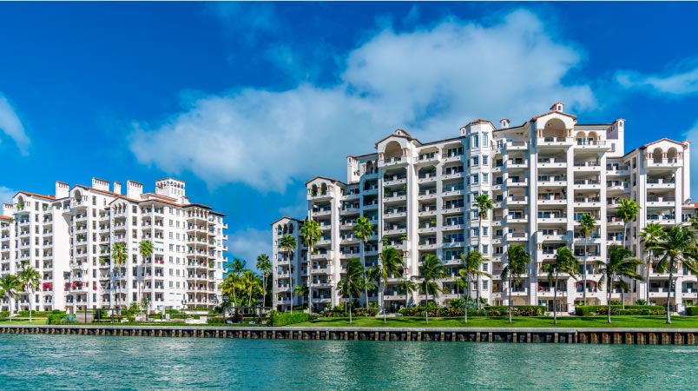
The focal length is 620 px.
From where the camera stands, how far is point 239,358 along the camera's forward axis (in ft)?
261

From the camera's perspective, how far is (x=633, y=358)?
2798 inches

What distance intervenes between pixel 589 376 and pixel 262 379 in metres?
32.1

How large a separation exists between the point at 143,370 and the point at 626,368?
52.1 metres

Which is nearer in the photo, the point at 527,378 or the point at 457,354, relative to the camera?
the point at 527,378

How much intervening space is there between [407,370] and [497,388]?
12.3 m

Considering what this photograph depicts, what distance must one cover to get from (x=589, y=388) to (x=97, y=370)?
5221 centimetres

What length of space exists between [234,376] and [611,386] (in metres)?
36.8

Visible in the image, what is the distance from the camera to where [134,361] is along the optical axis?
3036 inches

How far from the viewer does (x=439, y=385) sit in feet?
187

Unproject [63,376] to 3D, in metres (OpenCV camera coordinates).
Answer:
(-30.48, 19.35, 65.88)

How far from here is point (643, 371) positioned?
2442 inches

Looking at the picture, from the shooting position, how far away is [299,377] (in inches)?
2479

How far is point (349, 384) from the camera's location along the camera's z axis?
58469mm

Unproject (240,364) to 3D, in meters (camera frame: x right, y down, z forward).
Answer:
(-12.89, 20.14, 73.50)

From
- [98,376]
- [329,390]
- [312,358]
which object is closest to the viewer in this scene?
[329,390]

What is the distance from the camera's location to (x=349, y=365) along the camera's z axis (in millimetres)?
70375

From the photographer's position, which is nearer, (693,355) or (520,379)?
(520,379)

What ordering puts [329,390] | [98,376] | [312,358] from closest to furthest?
[329,390]
[98,376]
[312,358]

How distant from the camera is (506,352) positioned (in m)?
78.9

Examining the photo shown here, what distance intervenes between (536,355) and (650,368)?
13799 mm

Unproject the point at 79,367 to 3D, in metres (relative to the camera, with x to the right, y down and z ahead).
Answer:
(-31.85, 20.26, 72.81)
